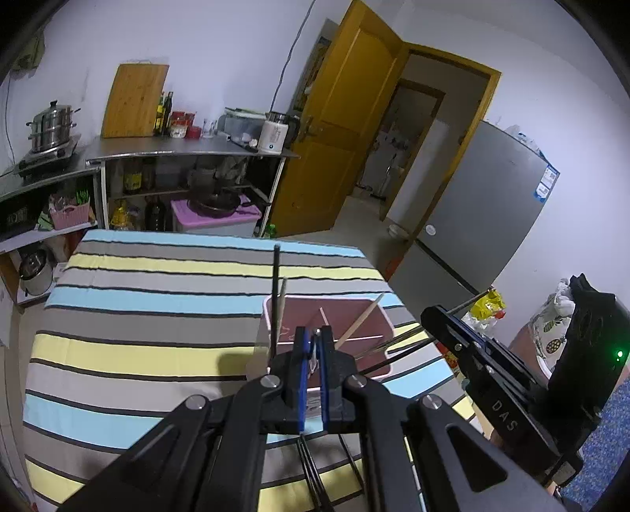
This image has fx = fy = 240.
Estimate depth: the surface at (401, 134). roughly 11.0 ft
Quick one: depth of the surface at (332, 137)? roughly 5.1 ft
How far off is the surface at (378, 207) from whoever took this picture? roughly 11.6 ft
Can you tell how far the surface at (152, 370) is from the camera? roughly 0.8 ft
